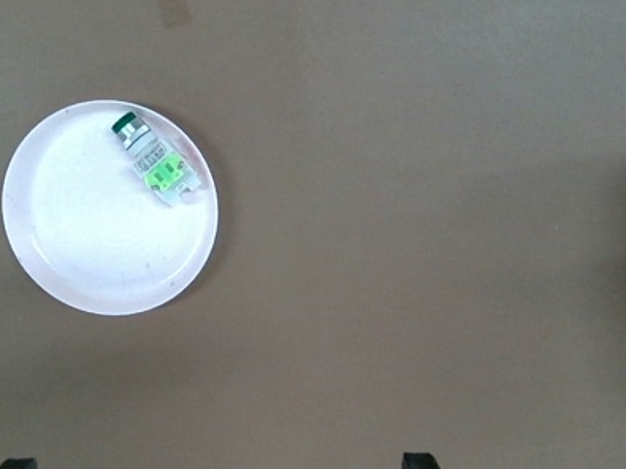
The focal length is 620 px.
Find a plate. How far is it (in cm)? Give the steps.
Position in the image: (91, 233)
Endpoints: (32, 130), (187, 284)
Size in the image = √((187 − 32)² + (284 − 130)²) = 218 px
Actual size ≈ 18.6 cm
Distance from the camera = focal length × actual size / size in the image = 620 × 18.6 / 218 = 52.9 cm
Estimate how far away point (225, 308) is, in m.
0.55
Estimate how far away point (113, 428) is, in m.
0.58
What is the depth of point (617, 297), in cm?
54.4
